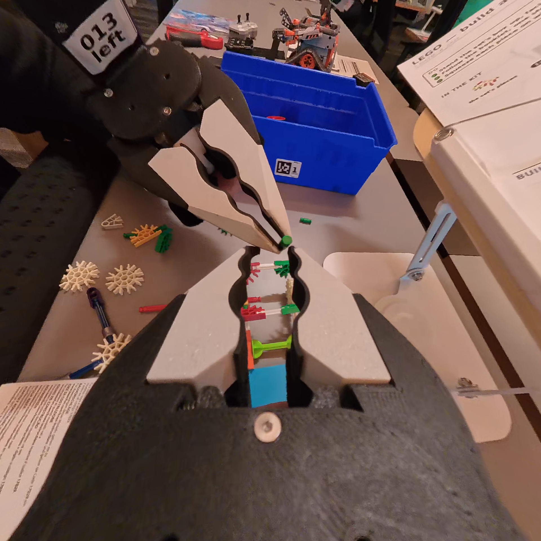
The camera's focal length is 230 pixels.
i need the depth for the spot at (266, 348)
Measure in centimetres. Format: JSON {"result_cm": 23.2}
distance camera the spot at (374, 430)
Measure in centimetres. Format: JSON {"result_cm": 4.9}
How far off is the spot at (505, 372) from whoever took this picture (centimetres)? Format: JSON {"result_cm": 26.5}
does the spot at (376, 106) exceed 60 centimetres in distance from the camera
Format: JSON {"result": false}
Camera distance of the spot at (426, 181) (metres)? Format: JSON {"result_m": 0.462}
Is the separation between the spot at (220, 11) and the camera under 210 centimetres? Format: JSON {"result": true}
